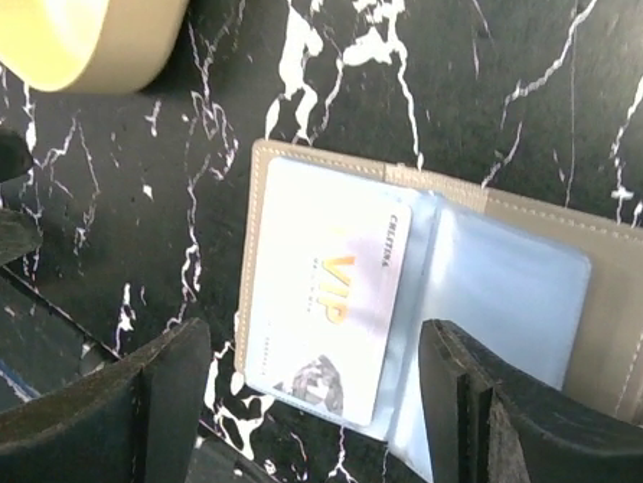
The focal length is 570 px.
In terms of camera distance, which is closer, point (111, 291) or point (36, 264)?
point (111, 291)

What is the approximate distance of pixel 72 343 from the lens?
0.336m

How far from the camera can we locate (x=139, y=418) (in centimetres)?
9.3

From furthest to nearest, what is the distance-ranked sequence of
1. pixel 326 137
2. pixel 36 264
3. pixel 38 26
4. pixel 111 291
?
pixel 36 264 > pixel 111 291 > pixel 38 26 > pixel 326 137

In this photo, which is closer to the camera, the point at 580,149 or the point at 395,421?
the point at 580,149

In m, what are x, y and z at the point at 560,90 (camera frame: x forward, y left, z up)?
(0.168, -0.072, 0.045)

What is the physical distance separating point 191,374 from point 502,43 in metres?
0.134

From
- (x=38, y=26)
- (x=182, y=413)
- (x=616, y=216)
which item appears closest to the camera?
(x=182, y=413)

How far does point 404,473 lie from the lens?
0.715ft

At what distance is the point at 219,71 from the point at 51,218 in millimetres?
149

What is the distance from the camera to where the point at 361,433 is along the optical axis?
0.212 metres

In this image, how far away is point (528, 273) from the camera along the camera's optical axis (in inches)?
6.03

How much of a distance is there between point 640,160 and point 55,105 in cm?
27.8

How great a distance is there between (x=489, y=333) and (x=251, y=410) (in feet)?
0.443

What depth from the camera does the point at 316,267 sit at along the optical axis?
208 mm

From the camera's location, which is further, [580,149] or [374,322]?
[374,322]

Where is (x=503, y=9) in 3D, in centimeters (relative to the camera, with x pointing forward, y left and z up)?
(17.4, -5.6, 7.1)

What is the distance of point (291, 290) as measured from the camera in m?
0.216

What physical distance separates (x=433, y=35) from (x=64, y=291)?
250mm

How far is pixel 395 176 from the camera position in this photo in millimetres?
201

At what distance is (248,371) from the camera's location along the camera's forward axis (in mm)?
233

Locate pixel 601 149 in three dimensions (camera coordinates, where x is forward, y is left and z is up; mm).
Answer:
(164, -83, 27)

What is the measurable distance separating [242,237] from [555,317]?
14.0 cm
